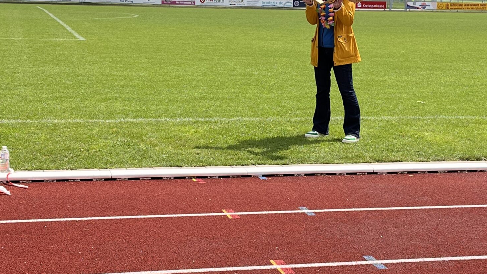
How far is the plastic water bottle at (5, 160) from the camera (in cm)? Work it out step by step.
Endpoints: (4, 145), (5, 172)
Physical size ≈ 26.1 cm
Size in pixels = √((5 − 4)² + (172 − 145)²) = 27 px
Focal length ≈ 750 px
Distance = focal length × physical size ÷ size in pixels = 750 × 26.1 ÷ 27 = 725.0 cm
